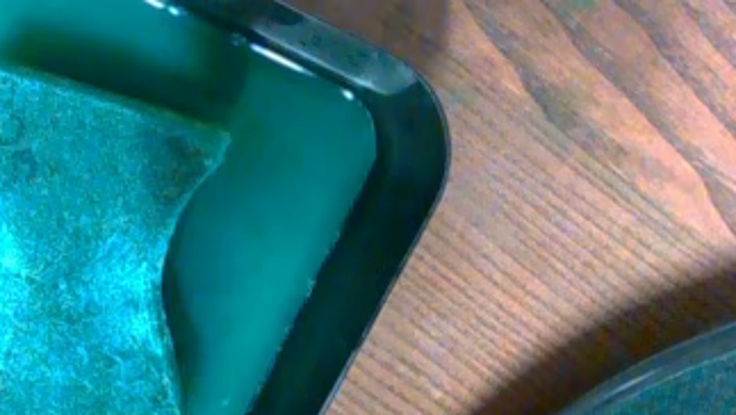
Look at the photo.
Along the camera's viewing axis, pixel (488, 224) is 22.5 cm out.
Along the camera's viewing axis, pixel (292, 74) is 20.2 cm out.
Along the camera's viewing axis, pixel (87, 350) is 17.6 cm out.
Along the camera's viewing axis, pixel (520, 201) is 22.7 cm out.
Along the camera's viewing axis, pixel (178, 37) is 19.3 cm out.
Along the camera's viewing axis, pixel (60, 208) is 16.7 cm out.
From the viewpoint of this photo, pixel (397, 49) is 21.2 cm away.
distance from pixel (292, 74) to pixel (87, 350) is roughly 9.1 cm
